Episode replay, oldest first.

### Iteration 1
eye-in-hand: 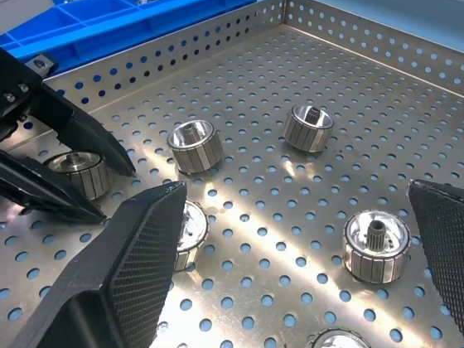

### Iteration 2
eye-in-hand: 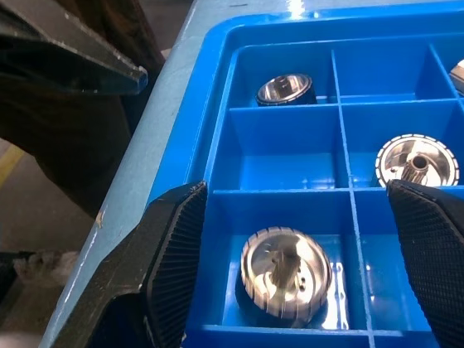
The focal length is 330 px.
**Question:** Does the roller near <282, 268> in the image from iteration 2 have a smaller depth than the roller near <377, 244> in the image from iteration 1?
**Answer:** yes

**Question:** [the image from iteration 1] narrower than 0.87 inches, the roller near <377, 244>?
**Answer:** no

